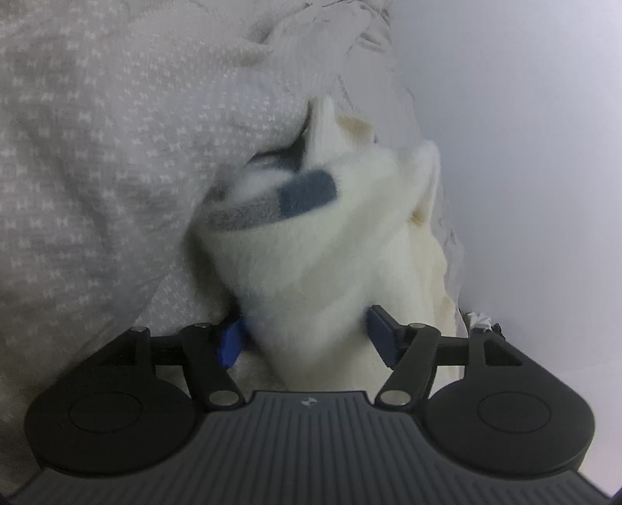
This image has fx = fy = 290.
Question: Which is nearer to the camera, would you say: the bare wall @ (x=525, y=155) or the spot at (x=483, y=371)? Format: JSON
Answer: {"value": "spot at (x=483, y=371)"}

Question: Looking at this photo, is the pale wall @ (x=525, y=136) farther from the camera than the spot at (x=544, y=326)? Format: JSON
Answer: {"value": false}

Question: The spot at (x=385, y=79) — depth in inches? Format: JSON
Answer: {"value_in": 20.9}

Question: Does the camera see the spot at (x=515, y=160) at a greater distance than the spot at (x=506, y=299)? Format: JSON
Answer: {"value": false}

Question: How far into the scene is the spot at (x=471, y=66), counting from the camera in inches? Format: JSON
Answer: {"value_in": 38.1}

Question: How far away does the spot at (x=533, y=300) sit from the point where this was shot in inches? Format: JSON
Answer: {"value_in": 46.4}

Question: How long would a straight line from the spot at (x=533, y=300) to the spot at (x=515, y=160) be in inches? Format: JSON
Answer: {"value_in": 28.5}

